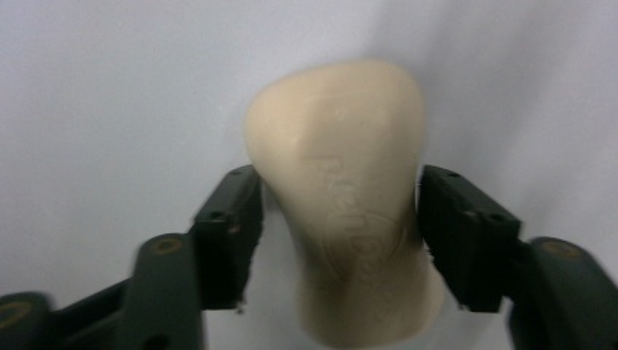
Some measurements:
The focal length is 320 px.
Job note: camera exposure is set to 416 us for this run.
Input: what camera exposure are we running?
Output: 416 us
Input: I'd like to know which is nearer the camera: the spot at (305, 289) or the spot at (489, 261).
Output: the spot at (489, 261)
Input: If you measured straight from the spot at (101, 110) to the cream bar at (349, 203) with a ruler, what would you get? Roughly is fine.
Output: about 4 inches
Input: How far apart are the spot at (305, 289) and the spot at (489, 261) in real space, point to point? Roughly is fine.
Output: about 2 inches
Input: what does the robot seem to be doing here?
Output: picking up a bar of soap
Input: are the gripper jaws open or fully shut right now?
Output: open, not fully shut
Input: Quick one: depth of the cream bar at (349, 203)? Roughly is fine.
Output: about 3 inches
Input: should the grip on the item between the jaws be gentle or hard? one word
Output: gentle
